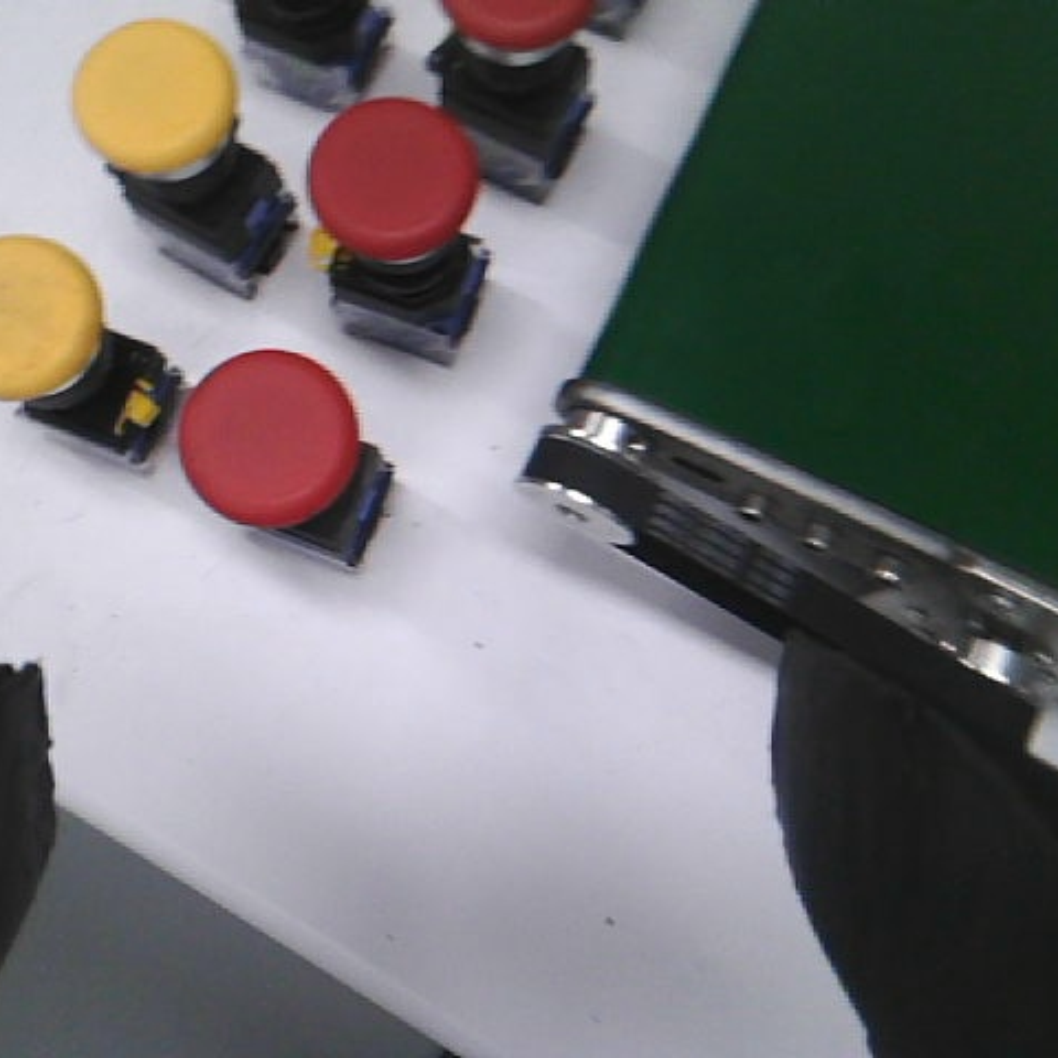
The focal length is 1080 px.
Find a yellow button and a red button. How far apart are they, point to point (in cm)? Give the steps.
Yellow button: at (155, 87), depth ≈ 24.4 cm
Red button: at (267, 435), depth ≈ 22.4 cm
Difference across the image ≈ 8.4 cm
Depth difference = 24.4 − 22.4 = 2.0 cm
Distance = √(difference across the image² + depth difference²) = √(8.4² + 2.0²) = 8.6 cm
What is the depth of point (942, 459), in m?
0.218
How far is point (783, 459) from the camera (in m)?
0.220
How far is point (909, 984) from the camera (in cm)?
8.2
